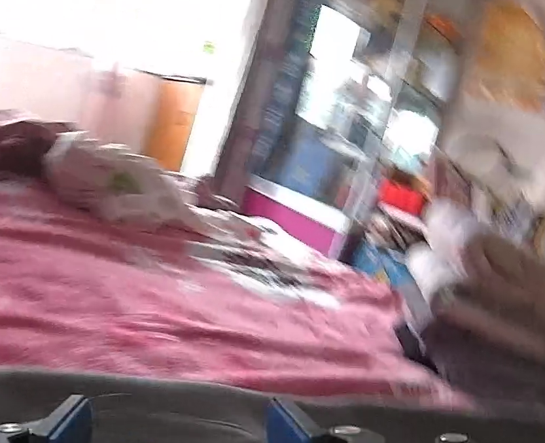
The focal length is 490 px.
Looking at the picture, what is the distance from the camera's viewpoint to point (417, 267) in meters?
0.597

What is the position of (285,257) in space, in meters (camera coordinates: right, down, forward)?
(0.023, 0.062, 0.848)

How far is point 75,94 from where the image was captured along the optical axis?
10.409 ft

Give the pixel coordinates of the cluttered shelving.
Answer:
[362,89]

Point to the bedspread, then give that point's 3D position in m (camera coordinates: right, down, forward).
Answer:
(22, 292), at (-0.202, 0.055, 0.354)

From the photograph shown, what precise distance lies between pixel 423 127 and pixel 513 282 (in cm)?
159.6

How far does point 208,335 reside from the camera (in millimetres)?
397

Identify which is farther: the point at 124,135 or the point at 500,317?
the point at 124,135

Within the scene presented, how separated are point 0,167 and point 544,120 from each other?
1781 millimetres

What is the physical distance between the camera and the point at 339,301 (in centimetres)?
68.9

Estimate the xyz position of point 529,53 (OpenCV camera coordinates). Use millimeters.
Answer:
(1066, -704, 1698)

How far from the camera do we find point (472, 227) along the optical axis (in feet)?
1.684

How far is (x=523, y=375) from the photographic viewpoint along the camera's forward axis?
1.714ft

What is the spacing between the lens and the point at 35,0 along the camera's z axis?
2792 millimetres

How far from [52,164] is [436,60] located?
1771 mm

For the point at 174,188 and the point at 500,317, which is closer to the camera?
the point at 500,317

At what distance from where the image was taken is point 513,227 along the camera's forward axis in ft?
4.967

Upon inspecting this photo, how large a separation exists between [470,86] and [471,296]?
5.486 feet

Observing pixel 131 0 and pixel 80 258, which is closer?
pixel 80 258
